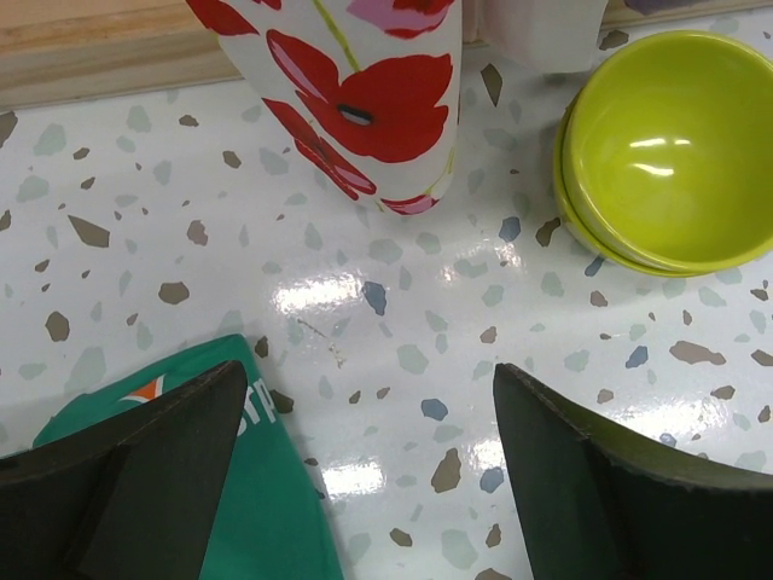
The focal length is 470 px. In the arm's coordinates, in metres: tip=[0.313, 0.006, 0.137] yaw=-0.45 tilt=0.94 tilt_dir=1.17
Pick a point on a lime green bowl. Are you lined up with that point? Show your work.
Lime green bowl: at (669, 141)
Going straight down, the gripper lands at: (394, 357)
Error right in the image ≈ 0.147 m
Error up in the image ≈ 0.113 m
Image right, in the arm's axes = (cos(yaw), sin(yaw)) = (cos(-0.45), sin(-0.45)) = (0.900, -0.435)
Image up, in the arm's axes = (-sin(yaw), cos(yaw)) = (0.435, 0.900)
Move = error right · image right + error up · image up = 0.147 · (0.900, -0.435) + 0.113 · (0.435, 0.900) = (0.181, 0.038) m
Goal = tip + move = (0.313, 0.006) + (0.181, 0.038) = (0.494, 0.044) m
Length of the move = √(0.181² + 0.038²) = 0.185 m
Lined up (within 0.02 m)? 0.185 ≥ 0.02, so no
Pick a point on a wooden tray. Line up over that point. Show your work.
Wooden tray: at (65, 48)
Going straight down, the gripper lands at: (394, 357)
Error right in the image ≈ -0.172 m
Error up in the image ≈ 0.165 m
Image right, in the arm's axes = (cos(yaw), sin(yaw)) = (cos(-0.45), sin(-0.45)) = (0.900, -0.435)
Image up, in the arm's axes = (-sin(yaw), cos(yaw)) = (0.435, 0.900)
Move = error right · image right + error up · image up = -0.172 · (0.900, -0.435) + 0.165 · (0.435, 0.900) = (-0.083, 0.223) m
Goal = tip + move = (0.313, 0.006) + (-0.083, 0.223) = (0.230, 0.229) m
Length of the move = √((-0.083)² + 0.223²) = 0.238 m
Lined up before the move (within 0.02 m)? 0.238 ≥ 0.02, so no
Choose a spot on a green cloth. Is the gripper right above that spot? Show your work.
Green cloth: at (269, 531)
Going straight down, the gripper lands at: (394, 357)
Error right in the image ≈ -0.058 m
Error up in the image ≈ -0.082 m
Image right, in the arm's axes = (cos(yaw), sin(yaw)) = (cos(-0.45), sin(-0.45)) = (0.900, -0.435)
Image up, in the arm's axes = (-sin(yaw), cos(yaw)) = (0.435, 0.900)
Move = error right · image right + error up · image up = -0.058 · (0.900, -0.435) + (-0.082) · (0.435, 0.900) = (-0.088, -0.049) m
Goal = tip + move = (0.313, 0.006) + (-0.088, -0.049) = (0.225, -0.043) m
Length of the move = √((-0.088)² + (-0.049)²) = 0.101 m
Lined up (within 0.02 m)? 0.101 ≥ 0.02, so no
